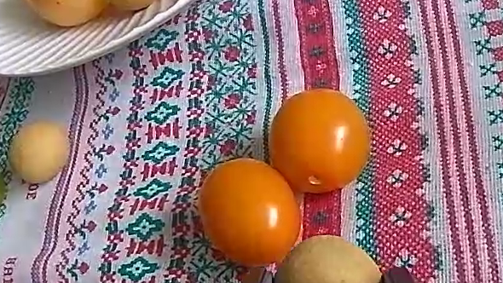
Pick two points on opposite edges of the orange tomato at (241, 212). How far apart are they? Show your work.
Actual span ≈ 3.1 cm
Edges: (200, 219), (297, 204)
Span in the image = √((297 − 200)² + (219 − 204)²) = 98 px
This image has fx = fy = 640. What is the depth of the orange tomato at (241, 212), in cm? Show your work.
Distance = focal length × actual span ÷ span in the image = 640 × 3.1 ÷ 98 = 20.2 cm
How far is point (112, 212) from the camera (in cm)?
23.4
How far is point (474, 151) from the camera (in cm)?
20.0
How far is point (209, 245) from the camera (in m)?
0.216
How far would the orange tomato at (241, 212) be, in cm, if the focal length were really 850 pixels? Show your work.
Distance = focal length × actual span ÷ span in the image = 850 × 3.1 ÷ 98 = 26.9 cm
